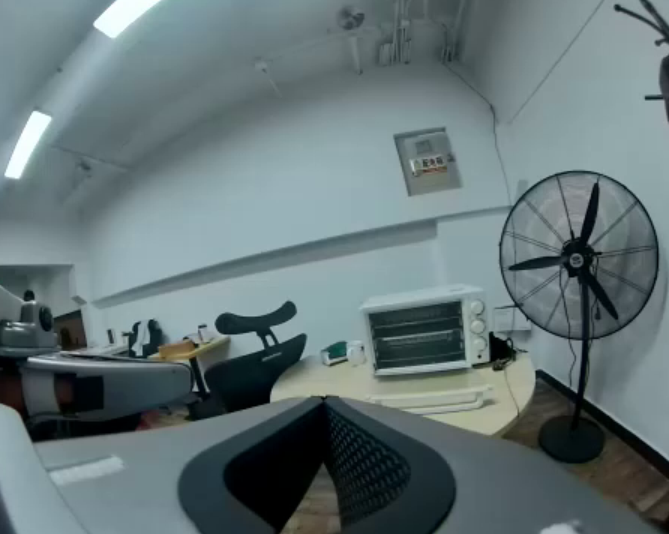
<question>Estimate, in the real 3D scene, the distance from the surface at (353, 162) to the surface at (147, 339). [meters]</question>
<answer>3.00 metres.</answer>
<question>How much distance separates the camera from the surface at (194, 252)? [meters]</question>
<answer>2.07 metres.</answer>
<question>Tell me by how much the surface at (173, 135) is farther from the camera than the surface at (353, 162). [meters]</question>
<answer>0.36 metres.</answer>
